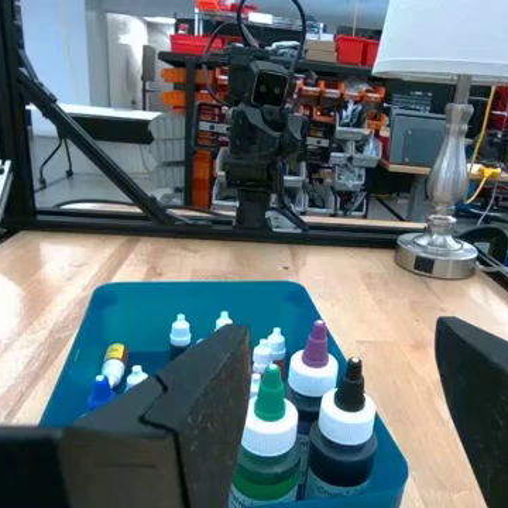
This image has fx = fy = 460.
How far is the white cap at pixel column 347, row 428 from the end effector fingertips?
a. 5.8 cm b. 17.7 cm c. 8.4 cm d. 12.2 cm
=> d. 12.2 cm
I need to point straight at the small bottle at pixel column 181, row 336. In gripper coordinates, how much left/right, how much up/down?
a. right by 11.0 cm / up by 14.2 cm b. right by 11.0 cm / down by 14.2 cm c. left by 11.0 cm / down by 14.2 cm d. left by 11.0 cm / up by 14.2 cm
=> c. left by 11.0 cm / down by 14.2 cm
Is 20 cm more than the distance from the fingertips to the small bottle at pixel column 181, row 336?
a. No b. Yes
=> a. No
